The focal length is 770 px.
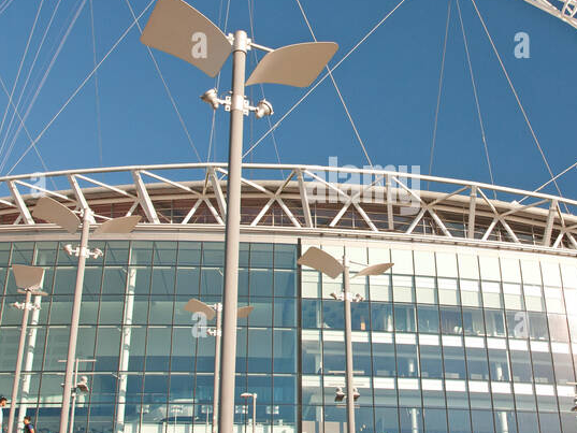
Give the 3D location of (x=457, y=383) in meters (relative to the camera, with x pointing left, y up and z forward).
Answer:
(-9.41, -9.26, 42.06)

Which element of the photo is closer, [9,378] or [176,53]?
[176,53]

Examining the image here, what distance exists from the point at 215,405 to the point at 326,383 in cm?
1928

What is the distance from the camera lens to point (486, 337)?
4383cm

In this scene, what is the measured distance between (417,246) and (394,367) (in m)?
7.83

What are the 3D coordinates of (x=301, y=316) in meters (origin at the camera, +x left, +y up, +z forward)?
(-0.81, -5.66, 43.68)

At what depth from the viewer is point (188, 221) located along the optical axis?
47838mm

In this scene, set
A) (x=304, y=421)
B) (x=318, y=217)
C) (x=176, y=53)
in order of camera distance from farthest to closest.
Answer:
(x=318, y=217)
(x=304, y=421)
(x=176, y=53)

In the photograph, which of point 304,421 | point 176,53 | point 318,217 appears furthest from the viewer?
point 318,217

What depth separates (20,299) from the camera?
153 feet

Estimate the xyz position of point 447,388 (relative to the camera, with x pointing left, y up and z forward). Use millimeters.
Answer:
(-8798, -9479, 41736)

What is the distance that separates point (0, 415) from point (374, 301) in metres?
25.2

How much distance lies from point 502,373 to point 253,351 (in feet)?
46.3

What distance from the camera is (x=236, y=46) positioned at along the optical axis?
12268mm

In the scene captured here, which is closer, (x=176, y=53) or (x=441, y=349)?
(x=176, y=53)

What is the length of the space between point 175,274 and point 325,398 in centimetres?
1102

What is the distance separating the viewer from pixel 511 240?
53.2m

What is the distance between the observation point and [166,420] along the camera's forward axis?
133 ft

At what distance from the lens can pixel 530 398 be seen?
138 ft

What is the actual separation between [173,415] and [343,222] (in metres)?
18.8

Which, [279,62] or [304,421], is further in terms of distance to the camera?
[304,421]

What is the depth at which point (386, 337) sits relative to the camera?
42.8 meters

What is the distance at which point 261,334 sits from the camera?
141 feet
